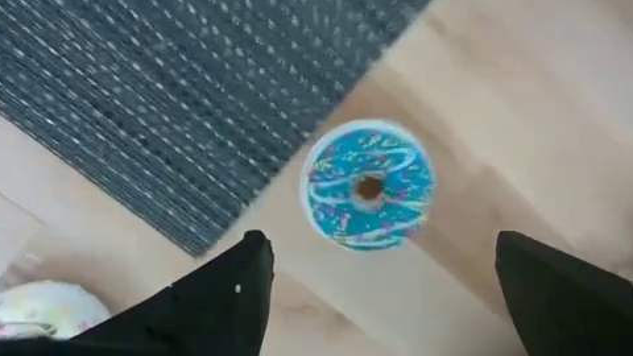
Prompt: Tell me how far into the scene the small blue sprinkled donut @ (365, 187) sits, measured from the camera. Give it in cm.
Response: 15.6 centimeters

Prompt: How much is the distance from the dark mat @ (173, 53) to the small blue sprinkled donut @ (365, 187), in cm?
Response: 8.1 centimeters

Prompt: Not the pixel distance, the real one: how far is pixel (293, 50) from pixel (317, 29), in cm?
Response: 1.1 centimeters

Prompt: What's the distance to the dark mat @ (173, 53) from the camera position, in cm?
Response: 14.9 centimeters

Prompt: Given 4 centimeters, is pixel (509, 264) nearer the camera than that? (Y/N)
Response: N

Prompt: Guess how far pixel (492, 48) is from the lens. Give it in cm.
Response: 14.9 centimeters

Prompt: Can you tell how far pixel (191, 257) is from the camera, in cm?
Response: 16.8 centimeters

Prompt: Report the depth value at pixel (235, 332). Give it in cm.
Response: 8.0 centimeters

